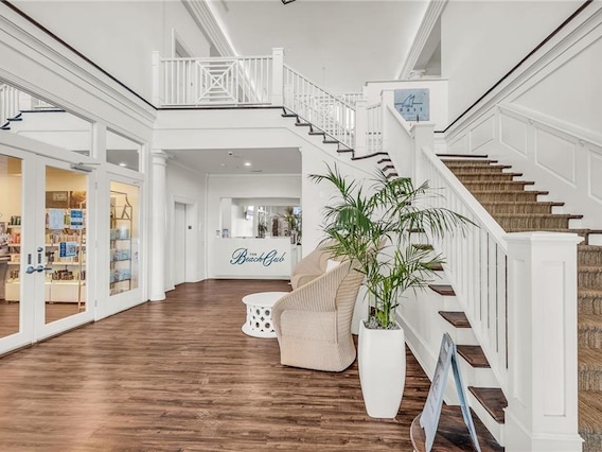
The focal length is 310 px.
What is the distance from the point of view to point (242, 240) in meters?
8.07

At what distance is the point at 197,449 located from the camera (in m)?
1.80

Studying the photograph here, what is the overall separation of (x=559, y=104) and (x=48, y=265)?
20.3 ft

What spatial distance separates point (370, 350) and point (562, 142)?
324cm

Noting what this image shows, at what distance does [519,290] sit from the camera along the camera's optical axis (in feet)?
4.70

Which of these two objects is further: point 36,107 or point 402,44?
point 402,44

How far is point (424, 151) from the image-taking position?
3079 millimetres

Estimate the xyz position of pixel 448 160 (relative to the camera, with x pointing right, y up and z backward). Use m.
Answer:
(2.26, 1.00, -4.59)

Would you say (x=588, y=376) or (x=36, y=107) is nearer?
(x=588, y=376)

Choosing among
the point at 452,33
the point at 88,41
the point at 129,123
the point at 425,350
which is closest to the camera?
the point at 425,350

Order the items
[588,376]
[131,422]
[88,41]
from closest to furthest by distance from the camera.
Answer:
[588,376] < [131,422] < [88,41]

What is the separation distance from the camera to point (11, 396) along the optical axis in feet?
7.99

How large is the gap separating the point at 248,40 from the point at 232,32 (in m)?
0.44

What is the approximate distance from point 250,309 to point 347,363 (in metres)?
1.39

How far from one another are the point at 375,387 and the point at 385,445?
311 millimetres

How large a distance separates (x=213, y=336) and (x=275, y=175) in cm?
540

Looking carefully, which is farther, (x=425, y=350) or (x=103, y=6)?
(x=103, y=6)

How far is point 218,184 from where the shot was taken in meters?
8.37

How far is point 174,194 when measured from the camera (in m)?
6.81

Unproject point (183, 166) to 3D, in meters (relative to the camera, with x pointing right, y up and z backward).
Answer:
(-2.65, 1.36, -7.08)

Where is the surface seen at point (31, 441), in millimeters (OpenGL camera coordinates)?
(-1629, -1305, -1920)

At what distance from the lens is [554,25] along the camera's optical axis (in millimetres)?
3469

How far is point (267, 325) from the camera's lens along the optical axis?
143 inches
